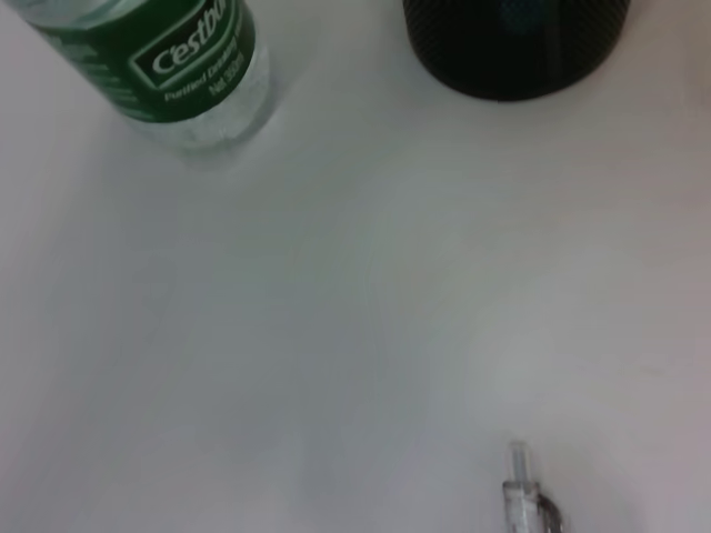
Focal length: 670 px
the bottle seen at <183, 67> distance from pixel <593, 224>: 138 mm
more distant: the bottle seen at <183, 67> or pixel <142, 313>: pixel <142, 313>
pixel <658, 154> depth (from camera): 224 mm
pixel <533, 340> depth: 213 mm
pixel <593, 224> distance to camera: 221 mm
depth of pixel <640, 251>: 215 mm
